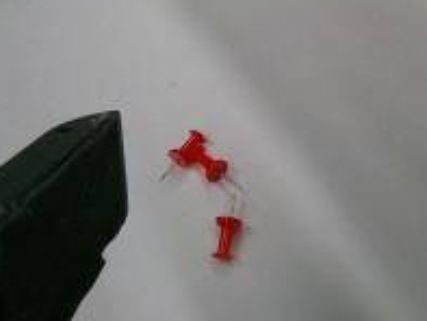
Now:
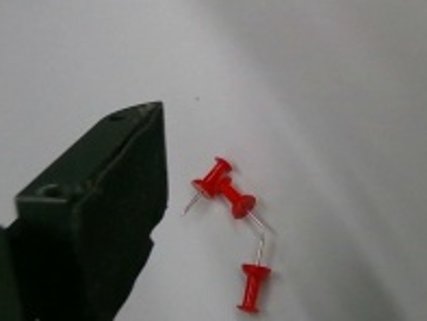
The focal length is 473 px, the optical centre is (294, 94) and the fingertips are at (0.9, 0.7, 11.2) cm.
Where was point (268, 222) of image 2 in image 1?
[240, 183]
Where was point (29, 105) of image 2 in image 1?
[14, 97]
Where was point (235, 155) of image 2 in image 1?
[208, 128]
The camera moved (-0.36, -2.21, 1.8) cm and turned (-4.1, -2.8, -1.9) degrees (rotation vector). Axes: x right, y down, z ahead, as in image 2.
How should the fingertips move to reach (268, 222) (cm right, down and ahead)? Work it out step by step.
Match in image 1: (240, 183)
Lens distortion: small
With the camera's turn undone = (240, 183) rotated by (4.1, 2.8, 1.9) degrees = (261, 147)
Shift in y = 147 - 222 = -75 px
Pixels from centre = 147 - 94 = 53 px
Depth = (focal length * move down - pixels from centre * move ahead) / shift = (473 * (-2.21) - 53 * 1.8) / (-75) = (-1045.33 - 95.4) / (-75) = -1140.73 / (-75) = 15.2 cm
Right of the camera = (x - centre x) * depth / focal length = (268 - 294) * 15.2 / 473 = -0.8 cm
Down from the camera = (y - centre y) * depth / focal length = (222 - 94) * 15.2 / 473 = 4.1 cm
Offset = (right, down, depth) - fingertips = (-0.8, 4.1, 15.2) - (0.9, 0.7, 11.2) = (-1.7, 3.4, 4.0) cm
Between the fingers? no
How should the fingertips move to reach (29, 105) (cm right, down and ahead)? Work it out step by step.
Match in image 1: (14, 97)
Lens distortion: small
With the camera's turn undone = (14, 97) rotated by (4.1, 2.8, 1.9) degrees = (44, 55)
Shift in y = 55 - 105 = -50 px
Pixels from centre = 55 - 94 = -39 px
Depth = (focal length * move down - pixels from centre * move ahead) / shift = (473 * (-2.21) - (-39) * 1.8) / (-50) = (-1045.33 - (-70.2)) / (-50) = -975.13 / (-50) = 19.5 cm
Right of the camera = (x - centre x) * depth / focal length = (29 - 294) * 19.5 / 473 = -10.9 cm
Down from the camera = (y - centre y) * depth / focal length = (105 - 94) * 19.5 / 473 = 0.5 cm
Offset = (right, down, depth) - fingertips = (-10.9, 0.5, 19.5) - (0.9, 0.7, 11.2) = (-11.8, -0.2, 8.3) cm
Between the fingers? no
